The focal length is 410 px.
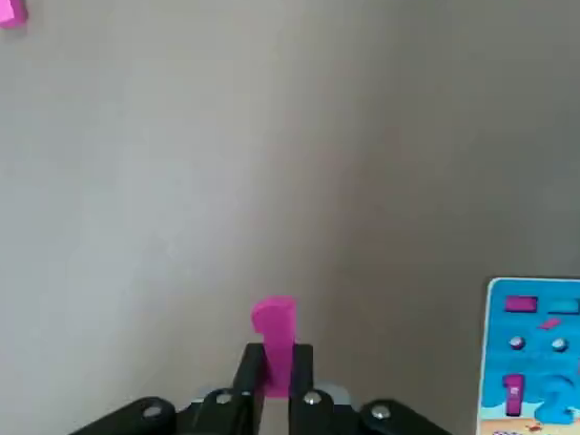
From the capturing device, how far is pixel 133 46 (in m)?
0.336

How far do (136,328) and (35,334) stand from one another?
10.4 centimetres

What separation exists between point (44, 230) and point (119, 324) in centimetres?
10.7

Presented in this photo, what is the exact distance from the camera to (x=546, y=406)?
309 millimetres

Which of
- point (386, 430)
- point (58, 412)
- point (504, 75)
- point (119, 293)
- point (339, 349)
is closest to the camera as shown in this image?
point (386, 430)

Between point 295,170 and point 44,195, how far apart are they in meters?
0.225

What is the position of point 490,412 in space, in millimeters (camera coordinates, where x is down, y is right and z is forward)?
(159, 163, 319)

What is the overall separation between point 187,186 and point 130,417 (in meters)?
0.258

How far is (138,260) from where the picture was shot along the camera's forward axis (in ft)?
1.170

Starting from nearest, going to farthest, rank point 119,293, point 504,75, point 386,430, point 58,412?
point 386,430 < point 504,75 < point 119,293 < point 58,412

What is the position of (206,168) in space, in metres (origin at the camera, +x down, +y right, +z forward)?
(-0.040, -0.068, 0.338)

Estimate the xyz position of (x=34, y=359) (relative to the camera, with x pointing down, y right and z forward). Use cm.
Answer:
(13.6, -24.4, 38.7)

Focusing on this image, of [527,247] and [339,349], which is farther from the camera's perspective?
[339,349]

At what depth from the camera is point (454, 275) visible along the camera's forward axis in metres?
0.316

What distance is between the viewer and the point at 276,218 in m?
0.333

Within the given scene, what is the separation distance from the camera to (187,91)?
1.093ft

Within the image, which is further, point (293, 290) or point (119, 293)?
point (119, 293)

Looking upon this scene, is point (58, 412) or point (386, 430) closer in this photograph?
point (386, 430)

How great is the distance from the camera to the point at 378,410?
0.100m

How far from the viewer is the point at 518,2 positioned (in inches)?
11.32

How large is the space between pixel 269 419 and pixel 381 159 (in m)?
0.244

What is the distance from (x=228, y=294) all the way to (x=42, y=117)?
8.67 inches

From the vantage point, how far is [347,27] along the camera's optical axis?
308 mm
